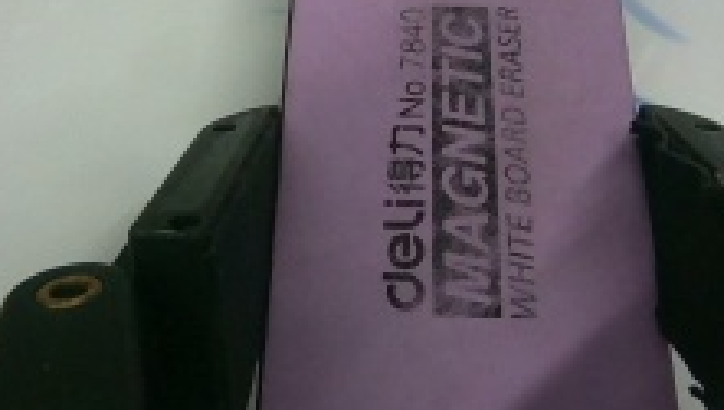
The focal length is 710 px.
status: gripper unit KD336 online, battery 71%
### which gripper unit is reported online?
KD336

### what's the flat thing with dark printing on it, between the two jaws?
It's a Deli magnetic whiteboard eraser.

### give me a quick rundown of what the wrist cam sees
A purple Deli magnetic whiteboard eraser sits between two dark gripper fingers, with its printed text running sideways. The background is a pale, whitish surface with a faint blue mark near the top right. There's a brass-coloured ring on the dark part at the lower left.

### Estimate the true distance between point (x=165, y=60) and the purple magnetic whiteboard eraser seen at (x=457, y=221). [centimeters]
Approximately 8 cm

### In this picture, how far from the camera is point (x=538, y=346)? [centimeters]
Approximately 8 cm

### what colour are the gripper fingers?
Black, or very dark

### Depth check: which is nearer the camera, point (x=96, y=24) or the purple magnetic whiteboard eraser seen at (x=457, y=221)?
The purple magnetic whiteboard eraser seen at (x=457, y=221)

### distance camera point (x=165, y=60)
[centimeters]
Approximately 14 cm

